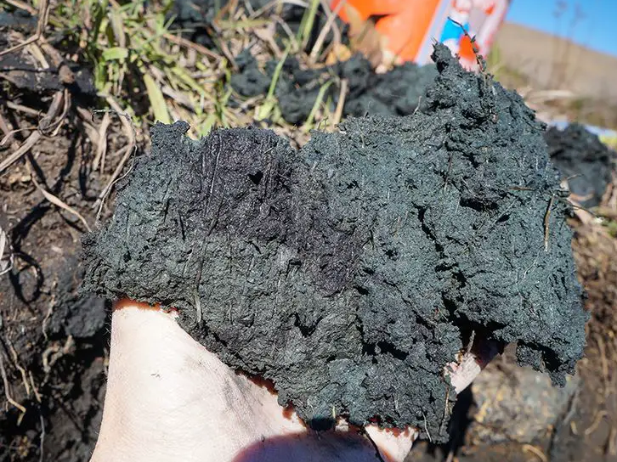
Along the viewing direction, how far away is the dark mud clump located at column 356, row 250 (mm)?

239mm

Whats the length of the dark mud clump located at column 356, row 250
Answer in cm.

20.0cm

